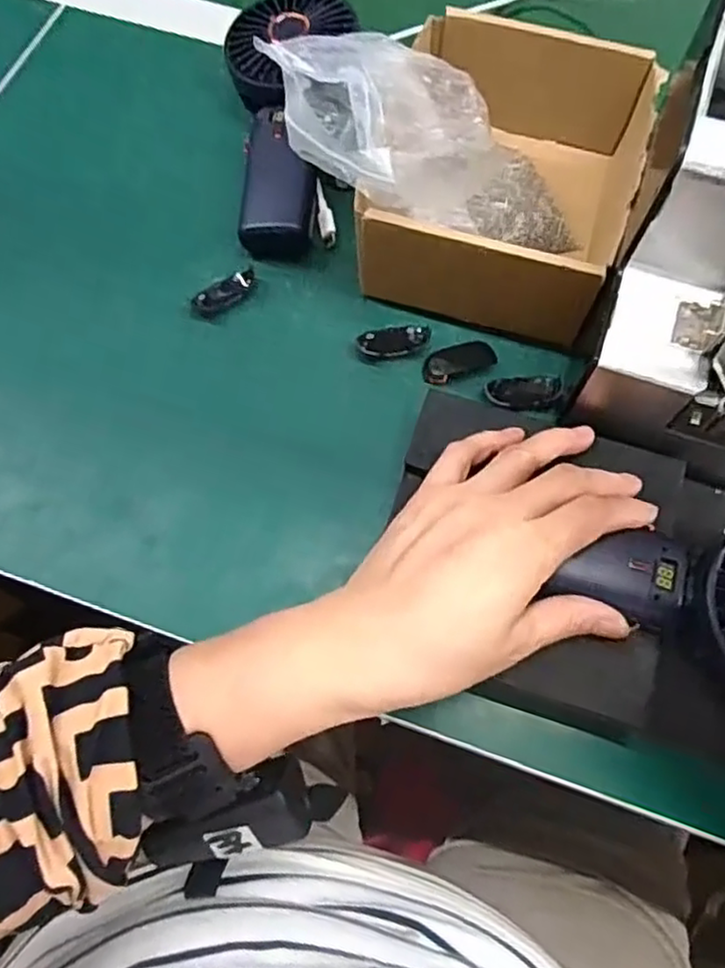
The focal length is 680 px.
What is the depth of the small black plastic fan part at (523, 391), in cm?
38.8
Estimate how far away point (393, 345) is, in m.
0.397
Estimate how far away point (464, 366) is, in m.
0.395
